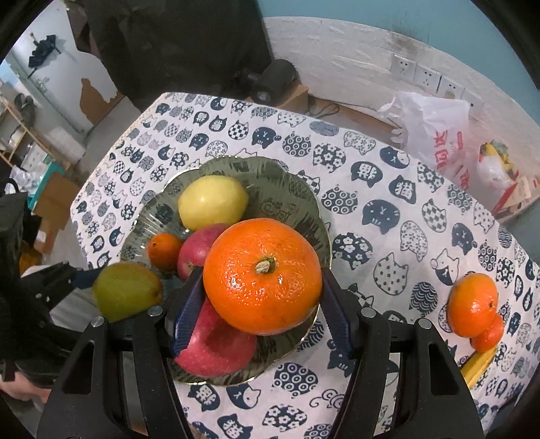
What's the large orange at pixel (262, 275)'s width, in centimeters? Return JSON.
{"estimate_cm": 5.7}
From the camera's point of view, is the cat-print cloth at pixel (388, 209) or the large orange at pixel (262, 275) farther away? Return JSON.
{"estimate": "cat-print cloth"}
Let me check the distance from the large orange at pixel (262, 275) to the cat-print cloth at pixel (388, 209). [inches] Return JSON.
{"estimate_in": 6.6}
